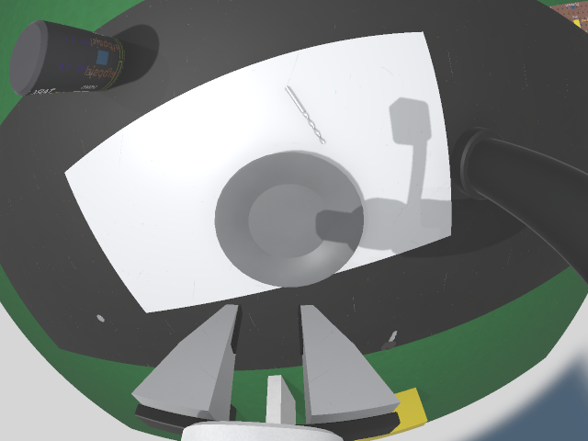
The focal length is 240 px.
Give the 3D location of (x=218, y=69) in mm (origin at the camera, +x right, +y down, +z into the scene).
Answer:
(-75, -149, 200)

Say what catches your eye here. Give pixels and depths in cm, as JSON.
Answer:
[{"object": "key", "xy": [390, 343], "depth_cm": 37.4}, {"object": "plate", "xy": [288, 220], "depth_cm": 26.3}, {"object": "can", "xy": [79, 71], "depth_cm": 12.7}]

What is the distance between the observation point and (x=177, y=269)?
0.295 m

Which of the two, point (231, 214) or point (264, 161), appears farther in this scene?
point (231, 214)

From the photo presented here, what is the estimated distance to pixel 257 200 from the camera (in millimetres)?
253

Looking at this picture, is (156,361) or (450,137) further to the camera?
(156,361)

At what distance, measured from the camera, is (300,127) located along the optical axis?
22.6 cm

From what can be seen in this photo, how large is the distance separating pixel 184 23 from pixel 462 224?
0.417 m

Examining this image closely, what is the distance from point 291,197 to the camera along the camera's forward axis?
9.95 inches

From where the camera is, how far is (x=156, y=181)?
0.800 ft

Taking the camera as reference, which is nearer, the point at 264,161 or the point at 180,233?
the point at 264,161

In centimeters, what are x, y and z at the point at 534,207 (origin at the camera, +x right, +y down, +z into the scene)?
(19.3, -1.1, 12.7)

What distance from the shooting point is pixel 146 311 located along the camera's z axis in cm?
33.2

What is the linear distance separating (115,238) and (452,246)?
0.473 m

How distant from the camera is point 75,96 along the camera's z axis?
7.51 inches

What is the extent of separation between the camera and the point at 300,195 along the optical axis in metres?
0.252

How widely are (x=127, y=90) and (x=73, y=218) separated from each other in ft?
0.703

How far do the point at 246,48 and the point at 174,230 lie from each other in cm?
21.9
